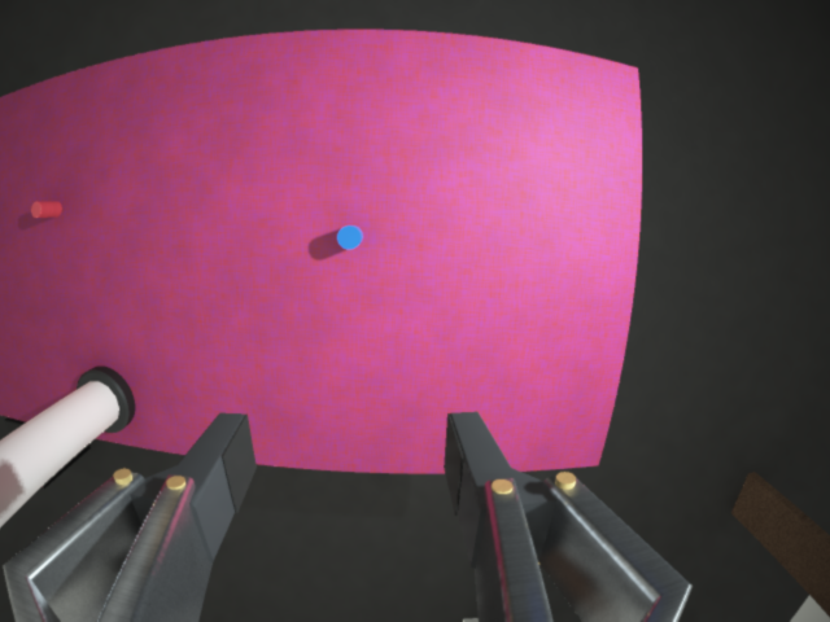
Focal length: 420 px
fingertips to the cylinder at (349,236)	11.4 inches
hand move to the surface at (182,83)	left: 8.2 inches / up: 8.6 inches / forward: 13.1 inches
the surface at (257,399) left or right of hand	left
